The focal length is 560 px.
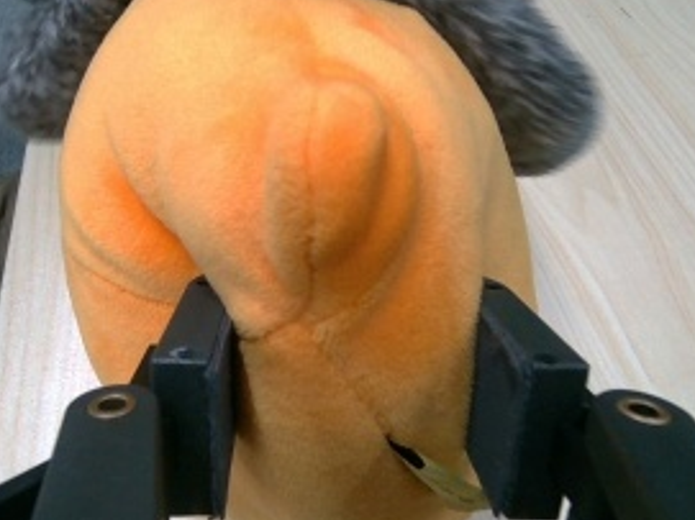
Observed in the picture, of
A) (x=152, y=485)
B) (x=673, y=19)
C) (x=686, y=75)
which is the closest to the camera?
(x=152, y=485)

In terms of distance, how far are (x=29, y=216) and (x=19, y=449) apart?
0.099m

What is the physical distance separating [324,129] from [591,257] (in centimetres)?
20.0

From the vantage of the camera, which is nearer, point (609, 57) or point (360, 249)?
point (360, 249)

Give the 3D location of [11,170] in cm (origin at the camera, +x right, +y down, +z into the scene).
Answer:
(-68.3, -18.3, 106.7)

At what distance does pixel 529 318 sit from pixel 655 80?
29.9cm

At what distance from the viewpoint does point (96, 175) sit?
87 mm

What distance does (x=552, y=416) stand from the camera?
0.074 m

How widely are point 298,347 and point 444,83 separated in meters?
0.046

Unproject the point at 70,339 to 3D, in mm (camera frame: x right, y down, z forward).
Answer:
(-98, 28, 187)

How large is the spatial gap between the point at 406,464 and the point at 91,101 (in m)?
0.077

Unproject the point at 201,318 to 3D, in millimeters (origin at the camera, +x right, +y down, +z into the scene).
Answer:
(-21, 8, 78)

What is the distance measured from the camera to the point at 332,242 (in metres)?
0.074

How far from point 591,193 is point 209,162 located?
0.231 metres

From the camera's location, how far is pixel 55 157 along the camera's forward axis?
237 mm

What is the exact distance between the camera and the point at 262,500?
0.089m

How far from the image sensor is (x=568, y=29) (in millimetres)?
349

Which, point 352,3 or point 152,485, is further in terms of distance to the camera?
point 352,3

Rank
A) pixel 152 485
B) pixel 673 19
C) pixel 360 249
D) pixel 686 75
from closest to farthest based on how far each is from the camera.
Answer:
pixel 152 485
pixel 360 249
pixel 686 75
pixel 673 19

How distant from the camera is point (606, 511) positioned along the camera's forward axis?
6.6 centimetres

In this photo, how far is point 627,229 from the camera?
9.99 inches

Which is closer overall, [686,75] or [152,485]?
[152,485]

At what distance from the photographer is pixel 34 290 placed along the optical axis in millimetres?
197
